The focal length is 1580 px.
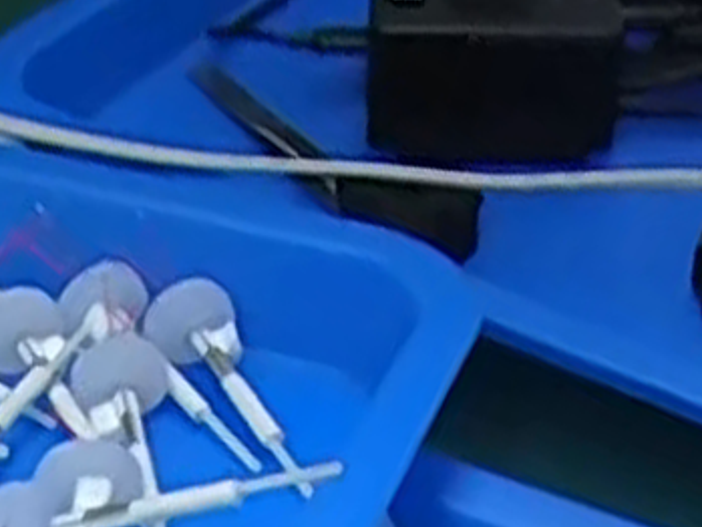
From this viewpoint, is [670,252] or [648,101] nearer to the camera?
[670,252]

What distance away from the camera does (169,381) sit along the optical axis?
1.185 ft

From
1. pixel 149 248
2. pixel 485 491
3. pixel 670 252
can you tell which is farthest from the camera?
pixel 670 252

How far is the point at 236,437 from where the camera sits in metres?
0.35

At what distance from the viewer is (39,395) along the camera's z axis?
0.36 m

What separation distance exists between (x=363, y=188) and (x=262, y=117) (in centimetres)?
6.5

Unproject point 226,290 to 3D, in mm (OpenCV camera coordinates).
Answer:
(-29, 6, 378)

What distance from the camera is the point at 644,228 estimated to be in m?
0.43

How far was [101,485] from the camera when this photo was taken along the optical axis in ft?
1.03

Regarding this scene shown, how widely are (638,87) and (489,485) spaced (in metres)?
0.21

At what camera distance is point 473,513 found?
1.141ft

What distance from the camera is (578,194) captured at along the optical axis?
43.3cm

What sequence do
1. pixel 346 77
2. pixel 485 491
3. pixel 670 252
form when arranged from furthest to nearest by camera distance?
pixel 346 77
pixel 670 252
pixel 485 491

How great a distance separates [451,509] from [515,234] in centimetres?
11.7

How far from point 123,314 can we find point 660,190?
0.514 feet

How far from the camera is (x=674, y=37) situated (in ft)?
1.70

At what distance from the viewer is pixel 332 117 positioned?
1.648 ft

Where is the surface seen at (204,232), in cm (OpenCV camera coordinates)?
(-3.5, -0.7, 38.0)

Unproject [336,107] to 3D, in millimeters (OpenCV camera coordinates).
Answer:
(-4, -49, 499)

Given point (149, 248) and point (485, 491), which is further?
point (149, 248)

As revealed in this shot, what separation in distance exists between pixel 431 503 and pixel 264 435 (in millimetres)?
40

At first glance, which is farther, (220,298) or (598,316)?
(598,316)
